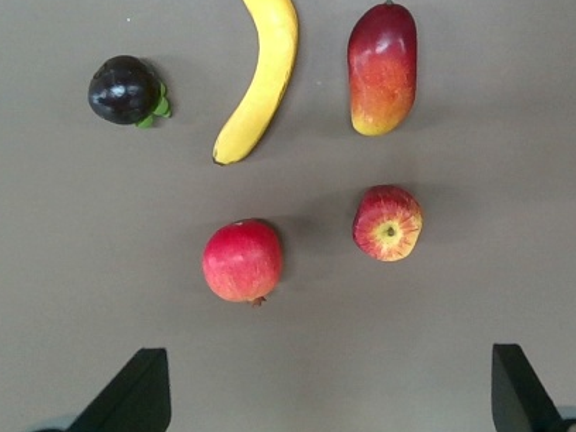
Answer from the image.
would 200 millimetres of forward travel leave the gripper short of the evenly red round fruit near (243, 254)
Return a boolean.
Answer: true
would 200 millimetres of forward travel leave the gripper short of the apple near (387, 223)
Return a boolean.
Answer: true
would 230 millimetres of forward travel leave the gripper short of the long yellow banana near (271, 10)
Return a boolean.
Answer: true
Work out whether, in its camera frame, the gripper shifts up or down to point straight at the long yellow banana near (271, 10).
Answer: up
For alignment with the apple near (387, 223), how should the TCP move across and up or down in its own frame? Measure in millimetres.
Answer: 27 to the right, then 36 down
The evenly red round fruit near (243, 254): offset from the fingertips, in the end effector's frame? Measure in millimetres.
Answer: 108 to the left, then 66 down, then 347 forward
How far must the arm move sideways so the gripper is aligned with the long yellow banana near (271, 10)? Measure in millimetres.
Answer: 76 to the left
